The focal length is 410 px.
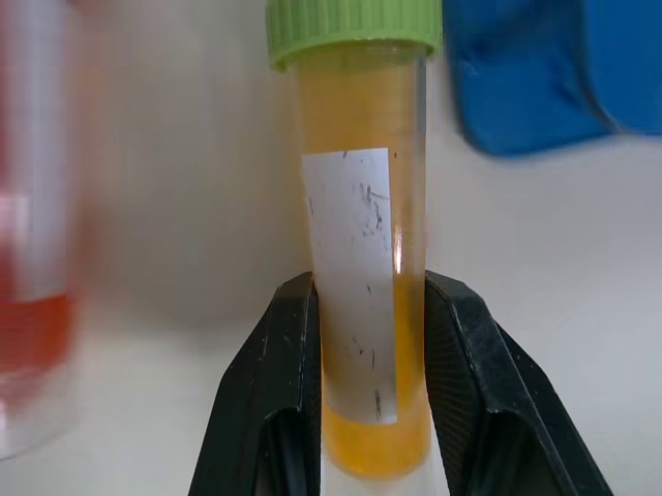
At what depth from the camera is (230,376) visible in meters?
0.066

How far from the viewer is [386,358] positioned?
0.277 feet

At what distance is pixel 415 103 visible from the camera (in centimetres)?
7.5

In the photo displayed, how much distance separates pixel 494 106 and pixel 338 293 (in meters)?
0.066

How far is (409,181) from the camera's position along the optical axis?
0.251ft

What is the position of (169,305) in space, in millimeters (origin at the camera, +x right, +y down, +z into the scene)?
(-41, 14, 103)

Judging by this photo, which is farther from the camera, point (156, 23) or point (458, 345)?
point (156, 23)

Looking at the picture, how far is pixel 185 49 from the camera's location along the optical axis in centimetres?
9.5

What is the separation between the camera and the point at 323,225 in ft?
0.260

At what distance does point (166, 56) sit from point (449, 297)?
3.31 inches

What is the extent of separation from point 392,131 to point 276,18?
28 millimetres

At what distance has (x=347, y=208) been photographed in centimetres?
7.6

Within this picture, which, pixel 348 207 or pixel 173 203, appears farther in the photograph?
pixel 173 203

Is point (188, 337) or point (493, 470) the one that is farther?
point (188, 337)

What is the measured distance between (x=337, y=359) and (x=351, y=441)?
0.022 meters

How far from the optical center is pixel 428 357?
8.5 centimetres

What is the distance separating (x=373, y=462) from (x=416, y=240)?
0.052 meters

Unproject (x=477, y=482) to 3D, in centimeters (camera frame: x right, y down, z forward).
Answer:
(2.3, 3.7, 6.4)

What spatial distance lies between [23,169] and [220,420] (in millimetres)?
75

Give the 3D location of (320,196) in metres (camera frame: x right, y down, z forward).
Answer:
(-0.002, -0.010, 0.078)

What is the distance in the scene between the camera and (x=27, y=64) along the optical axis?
0.286 feet
